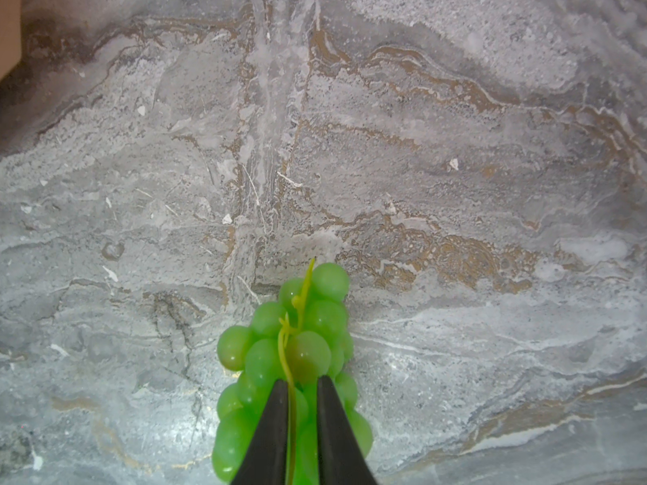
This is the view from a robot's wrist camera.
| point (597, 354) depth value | 0.17 m |
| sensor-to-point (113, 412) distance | 0.16 m |
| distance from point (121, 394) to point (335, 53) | 0.24 m |
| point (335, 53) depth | 0.17 m |
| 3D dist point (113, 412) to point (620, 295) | 0.31 m |
